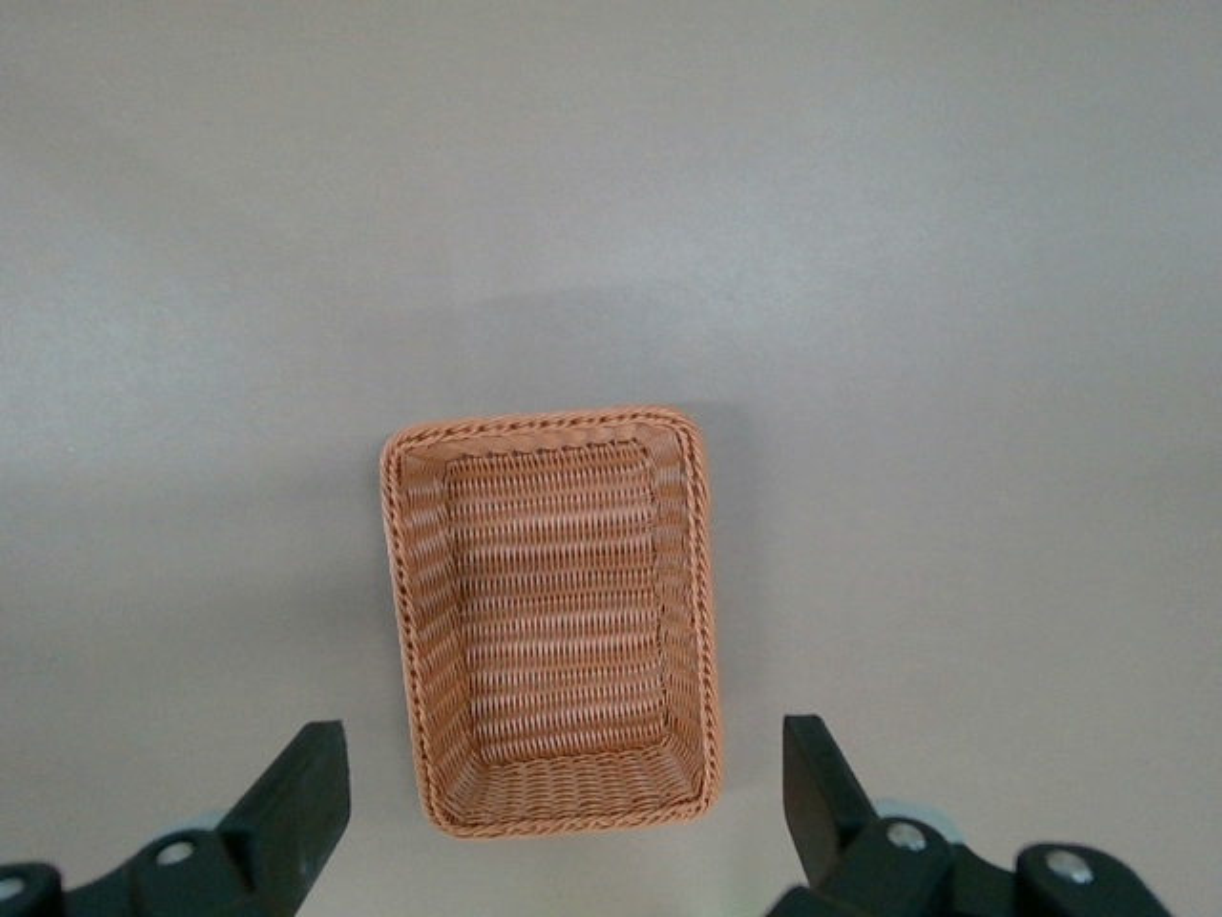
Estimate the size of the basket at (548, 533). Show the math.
Actual size ≈ 34.3 cm
Edges: (537, 415), (574, 830)
Size in the image = √((574 − 537)² + (830 − 415)²) = 417 px
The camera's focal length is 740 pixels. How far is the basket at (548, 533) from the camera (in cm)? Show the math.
Depth = focal length × actual size ÷ size in the image = 740 × 34.3 ÷ 417 = 60.9 cm
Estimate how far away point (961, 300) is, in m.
0.591
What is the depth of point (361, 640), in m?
0.633
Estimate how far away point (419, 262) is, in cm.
58.7
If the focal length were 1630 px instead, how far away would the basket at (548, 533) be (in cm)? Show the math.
Depth = focal length × actual size ÷ size in the image = 1630 × 34.3 ÷ 417 = 134.1 cm
